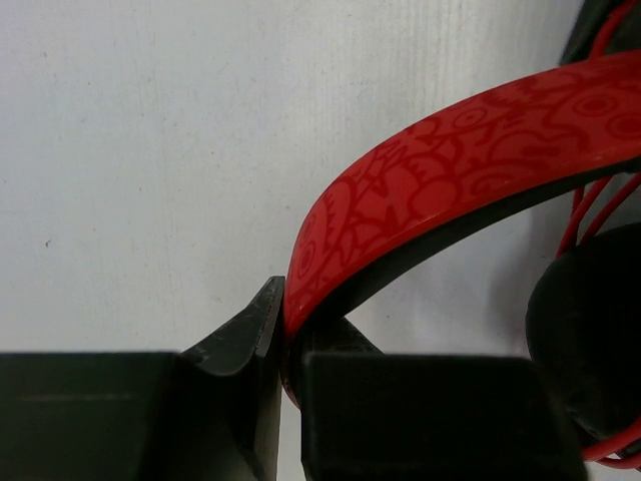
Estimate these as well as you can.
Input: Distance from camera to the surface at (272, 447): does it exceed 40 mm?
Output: Yes
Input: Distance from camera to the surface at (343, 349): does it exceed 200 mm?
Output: No
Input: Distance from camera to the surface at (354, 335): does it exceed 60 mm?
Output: Yes
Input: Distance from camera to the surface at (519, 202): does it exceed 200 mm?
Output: No
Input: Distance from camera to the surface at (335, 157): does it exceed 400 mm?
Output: No
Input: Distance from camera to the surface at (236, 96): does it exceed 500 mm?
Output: No
